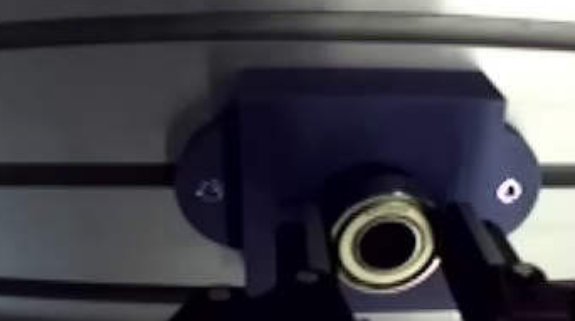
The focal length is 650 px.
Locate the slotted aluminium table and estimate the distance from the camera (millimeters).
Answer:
(572,63), 193 millimeters

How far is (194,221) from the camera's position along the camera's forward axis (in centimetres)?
20.7

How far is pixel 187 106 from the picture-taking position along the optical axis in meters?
0.20

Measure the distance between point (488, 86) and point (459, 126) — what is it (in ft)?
0.06

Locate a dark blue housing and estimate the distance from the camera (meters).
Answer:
[352,126], 0.177 meters

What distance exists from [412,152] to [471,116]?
20 mm

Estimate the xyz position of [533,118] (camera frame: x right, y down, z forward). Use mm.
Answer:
(81, -14, 202)

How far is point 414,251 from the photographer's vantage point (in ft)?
0.59

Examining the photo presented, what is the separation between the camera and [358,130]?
177 millimetres

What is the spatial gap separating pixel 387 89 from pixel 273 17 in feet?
0.14

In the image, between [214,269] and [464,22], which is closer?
[464,22]

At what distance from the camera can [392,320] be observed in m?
0.24

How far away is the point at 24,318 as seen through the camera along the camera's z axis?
241mm

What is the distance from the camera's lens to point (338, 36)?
19.5 centimetres

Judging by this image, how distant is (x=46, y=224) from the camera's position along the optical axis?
22.0cm

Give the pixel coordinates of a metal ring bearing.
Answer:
(385, 246)

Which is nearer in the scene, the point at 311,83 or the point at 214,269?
the point at 311,83

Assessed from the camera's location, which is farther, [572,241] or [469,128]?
[572,241]

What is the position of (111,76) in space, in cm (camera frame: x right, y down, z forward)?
(-5.5, -2.6, 19.5)

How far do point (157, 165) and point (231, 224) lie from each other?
34 mm
